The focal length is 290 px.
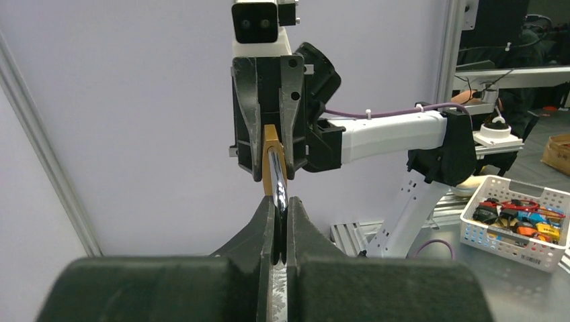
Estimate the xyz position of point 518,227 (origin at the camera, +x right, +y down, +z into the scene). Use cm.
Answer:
(63.6, 17.3, 78.2)

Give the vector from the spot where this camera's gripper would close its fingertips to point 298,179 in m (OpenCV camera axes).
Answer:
(0.038, 0.026, 0.685)

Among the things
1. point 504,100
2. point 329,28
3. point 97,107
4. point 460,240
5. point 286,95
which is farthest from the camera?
point 504,100

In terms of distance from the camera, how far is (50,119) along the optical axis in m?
0.715

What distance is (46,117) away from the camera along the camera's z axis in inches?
28.08

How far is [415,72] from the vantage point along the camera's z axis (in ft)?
2.344

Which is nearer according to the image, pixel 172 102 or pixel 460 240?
pixel 172 102

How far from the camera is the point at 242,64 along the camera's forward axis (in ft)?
0.844

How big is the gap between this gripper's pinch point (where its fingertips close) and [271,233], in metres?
0.055

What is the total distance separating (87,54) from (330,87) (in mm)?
615

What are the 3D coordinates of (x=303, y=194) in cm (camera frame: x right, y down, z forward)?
(5.0, 9.1, 85.9)

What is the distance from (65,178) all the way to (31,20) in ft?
1.266

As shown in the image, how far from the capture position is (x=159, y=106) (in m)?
0.721

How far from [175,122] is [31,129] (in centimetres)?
34.5

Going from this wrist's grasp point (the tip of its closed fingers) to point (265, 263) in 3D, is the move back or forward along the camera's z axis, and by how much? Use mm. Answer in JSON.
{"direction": "back", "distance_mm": 84}

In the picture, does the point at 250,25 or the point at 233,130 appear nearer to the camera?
the point at 250,25

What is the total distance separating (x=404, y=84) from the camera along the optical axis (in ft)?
2.379

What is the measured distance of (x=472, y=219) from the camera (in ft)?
2.714

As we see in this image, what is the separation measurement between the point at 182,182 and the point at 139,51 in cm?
34.7

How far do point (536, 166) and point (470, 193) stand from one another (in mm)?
2559

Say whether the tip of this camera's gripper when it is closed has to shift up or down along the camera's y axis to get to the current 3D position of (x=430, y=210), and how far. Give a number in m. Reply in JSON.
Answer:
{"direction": "down", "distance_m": 0.063}

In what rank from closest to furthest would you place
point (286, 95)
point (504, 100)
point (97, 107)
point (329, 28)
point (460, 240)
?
point (286, 95) < point (329, 28) < point (97, 107) < point (460, 240) < point (504, 100)

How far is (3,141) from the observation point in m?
0.642

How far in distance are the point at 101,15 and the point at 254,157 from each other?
656 mm

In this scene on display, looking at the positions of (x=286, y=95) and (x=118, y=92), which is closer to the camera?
(x=286, y=95)

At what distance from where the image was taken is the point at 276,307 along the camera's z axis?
0.105m

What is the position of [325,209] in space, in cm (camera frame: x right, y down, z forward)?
(12.0, 13.9, 88.5)
